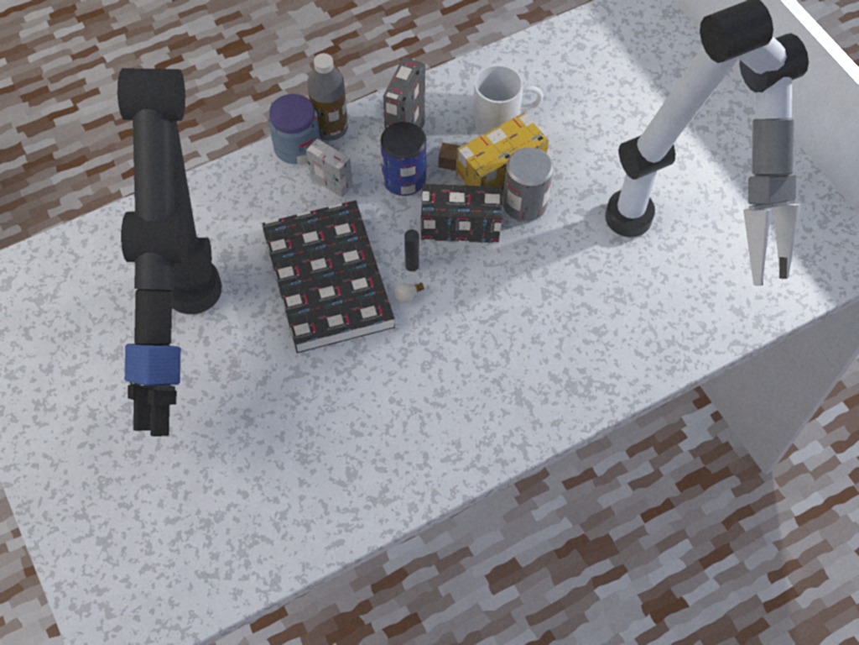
I'd like the real length of the can @ <403, 158>, please. (in feet) Just the number.
=> 0.4
What width must the gripper clear to close on the can @ <403, 158> in feet? Just the number.
=> 0.2
From where this photo was taken, how far away is the cylinder @ <412, 250> in feet? Just the number.
=> 5.9
Tell me the distance from the viewpoint to the bulb. (in feet) Just the number.
=> 5.9
